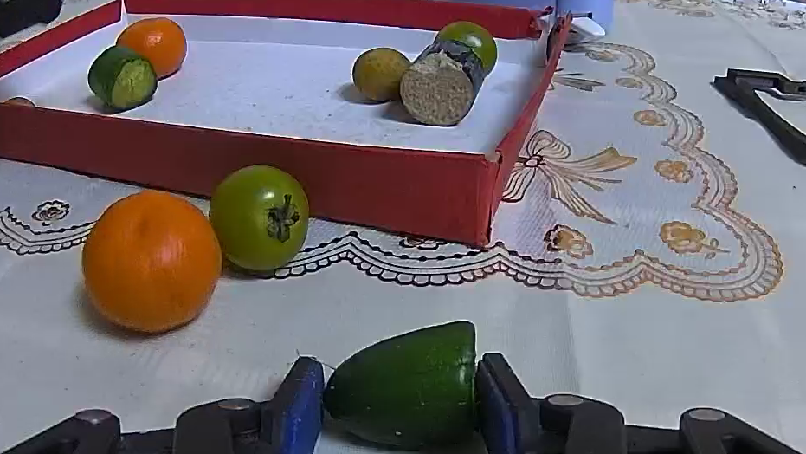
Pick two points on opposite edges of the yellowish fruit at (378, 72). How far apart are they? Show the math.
Physical span ~ 3.0 cm
Edge pixels: (368, 101), (388, 46)
Span in pixels = sqrt((388 - 368)**2 + (101 - 46)**2) = 59 px
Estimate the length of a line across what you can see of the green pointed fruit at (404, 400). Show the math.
Physical span ~ 2.5 cm
Edge pixels: (395, 336), (411, 450)
Span in pixels = sqrt((411 - 395)**2 + (450 - 336)**2) = 115 px
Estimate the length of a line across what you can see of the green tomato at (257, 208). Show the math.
Physical span ~ 3.5 cm
Edge pixels: (242, 168), (280, 268)
Span in pixels = sqrt((280 - 242)**2 + (268 - 168)**2) = 107 px
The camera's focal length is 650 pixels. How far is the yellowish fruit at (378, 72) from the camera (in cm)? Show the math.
Distance = focal length * physical span / span in pixels = 650 * 3.0 / 59 = 33.1 cm
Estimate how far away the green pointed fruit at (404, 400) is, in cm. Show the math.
Distance = focal length * physical span / span in pixels = 650 * 2.5 / 115 = 14.1 cm
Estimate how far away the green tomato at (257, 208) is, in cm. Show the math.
Distance = focal length * physical span / span in pixels = 650 * 3.5 / 107 = 21.3 cm
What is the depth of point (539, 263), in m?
0.220
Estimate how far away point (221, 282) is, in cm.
21.2
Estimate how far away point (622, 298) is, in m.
0.203
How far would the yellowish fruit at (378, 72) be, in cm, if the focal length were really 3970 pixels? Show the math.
Distance = focal length * physical span / span in pixels = 3970 * 3.0 / 59 = 201.9 cm
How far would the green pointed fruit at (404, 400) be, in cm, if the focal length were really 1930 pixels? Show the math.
Distance = focal length * physical span / span in pixels = 1930 * 2.5 / 115 = 42.0 cm
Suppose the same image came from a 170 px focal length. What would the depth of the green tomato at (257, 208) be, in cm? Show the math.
Distance = focal length * physical span / span in pixels = 170 * 3.5 / 107 = 5.6 cm
